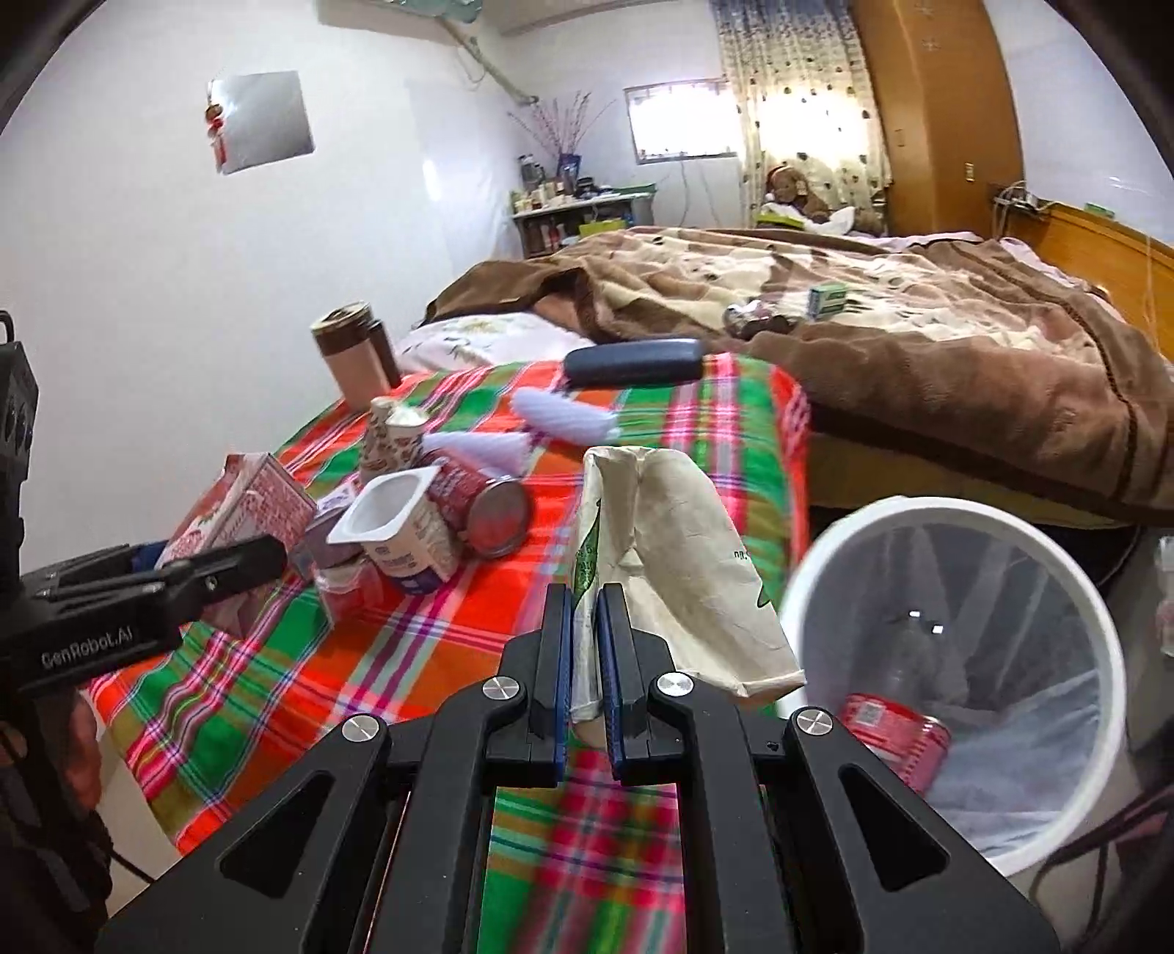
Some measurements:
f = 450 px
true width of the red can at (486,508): 4 centimeters.
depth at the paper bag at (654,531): 13 centimeters.
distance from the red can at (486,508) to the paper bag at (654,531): 15 centimeters.
